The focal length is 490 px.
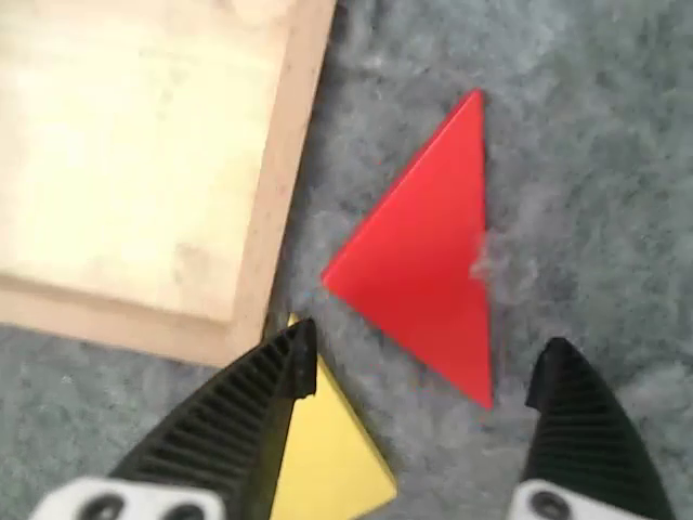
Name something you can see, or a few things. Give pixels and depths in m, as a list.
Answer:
- red triangle (429, 260): 0.149 m
- yellow triangle (319, 456): 0.162 m

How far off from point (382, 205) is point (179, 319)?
0.071 m

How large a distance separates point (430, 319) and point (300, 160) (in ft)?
0.205

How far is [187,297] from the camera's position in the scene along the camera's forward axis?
15.0 centimetres

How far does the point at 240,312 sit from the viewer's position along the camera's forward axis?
0.146m

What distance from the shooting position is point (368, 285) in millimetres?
150

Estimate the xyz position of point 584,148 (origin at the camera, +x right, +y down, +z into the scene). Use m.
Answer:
(0.072, -0.031, 0.147)

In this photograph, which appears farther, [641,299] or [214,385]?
[641,299]

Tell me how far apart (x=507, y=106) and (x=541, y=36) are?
2.1cm

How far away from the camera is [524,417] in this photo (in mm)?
164

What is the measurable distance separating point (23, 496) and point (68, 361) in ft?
0.175

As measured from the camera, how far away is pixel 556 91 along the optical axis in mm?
143

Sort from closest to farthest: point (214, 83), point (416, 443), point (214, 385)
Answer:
point (214, 385)
point (214, 83)
point (416, 443)

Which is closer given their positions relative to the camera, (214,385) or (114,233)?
(214,385)

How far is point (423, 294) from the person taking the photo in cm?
15.1

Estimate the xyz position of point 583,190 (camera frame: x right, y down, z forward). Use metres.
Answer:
(0.073, -0.019, 0.150)

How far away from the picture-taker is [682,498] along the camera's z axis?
17.2 cm

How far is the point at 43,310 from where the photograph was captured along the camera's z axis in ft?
0.484
